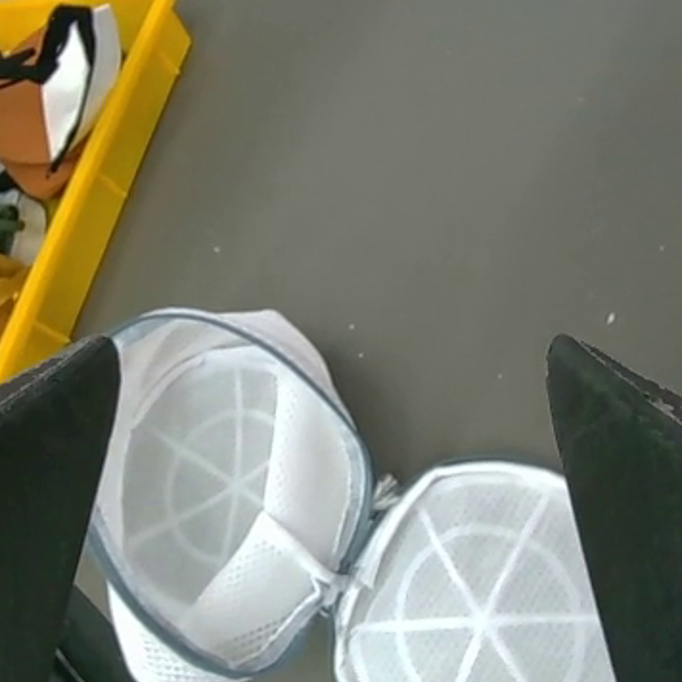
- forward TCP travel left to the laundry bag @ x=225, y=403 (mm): 137
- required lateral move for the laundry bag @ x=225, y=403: left
